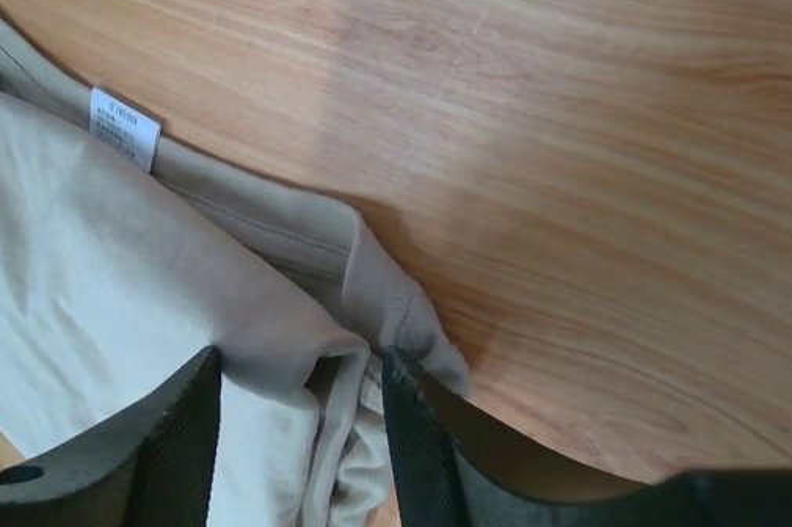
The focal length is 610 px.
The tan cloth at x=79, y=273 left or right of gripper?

Left

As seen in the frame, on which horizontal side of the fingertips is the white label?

Left

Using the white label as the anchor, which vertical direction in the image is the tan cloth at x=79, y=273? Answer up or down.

Down

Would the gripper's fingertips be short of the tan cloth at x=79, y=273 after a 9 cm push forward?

Nope

